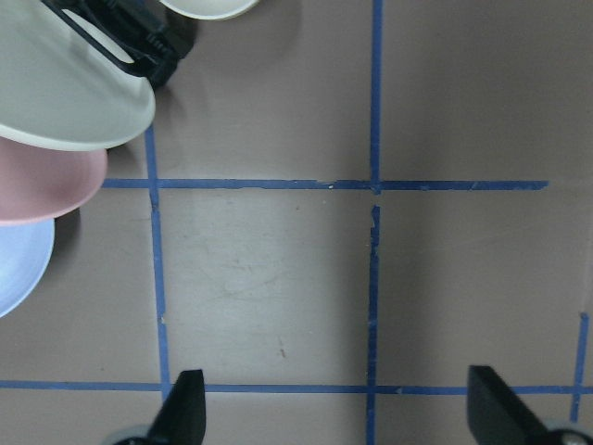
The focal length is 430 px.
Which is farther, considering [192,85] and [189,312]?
[189,312]

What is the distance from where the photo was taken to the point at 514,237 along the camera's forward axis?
48.3cm

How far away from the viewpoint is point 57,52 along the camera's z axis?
1.335ft

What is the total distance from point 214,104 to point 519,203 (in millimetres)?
348

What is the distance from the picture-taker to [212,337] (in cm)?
51.1

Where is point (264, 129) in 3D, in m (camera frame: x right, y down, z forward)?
(-0.042, -0.099, 0.464)

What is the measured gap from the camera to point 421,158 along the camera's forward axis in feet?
1.538

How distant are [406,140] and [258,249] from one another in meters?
0.201

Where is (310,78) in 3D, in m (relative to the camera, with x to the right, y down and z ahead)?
(0.007, -0.150, 0.453)

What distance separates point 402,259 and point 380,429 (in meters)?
0.219

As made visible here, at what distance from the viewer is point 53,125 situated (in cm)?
33.1

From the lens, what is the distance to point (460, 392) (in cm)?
52.2

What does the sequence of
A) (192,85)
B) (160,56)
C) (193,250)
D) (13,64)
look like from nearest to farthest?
(13,64), (160,56), (192,85), (193,250)

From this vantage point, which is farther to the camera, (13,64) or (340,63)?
(340,63)

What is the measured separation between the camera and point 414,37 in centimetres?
44.4

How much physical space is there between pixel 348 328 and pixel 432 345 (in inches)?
3.97

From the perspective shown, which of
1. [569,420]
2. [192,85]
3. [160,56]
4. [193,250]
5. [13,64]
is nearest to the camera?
[13,64]

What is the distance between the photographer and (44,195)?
375mm

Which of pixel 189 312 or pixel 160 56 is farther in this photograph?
pixel 189 312

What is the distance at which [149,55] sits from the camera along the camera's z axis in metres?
0.422

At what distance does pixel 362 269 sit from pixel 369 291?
2.8cm

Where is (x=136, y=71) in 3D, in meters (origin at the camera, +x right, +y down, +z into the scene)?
(-0.159, -0.142, 0.411)

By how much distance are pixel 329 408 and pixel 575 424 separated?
302 millimetres
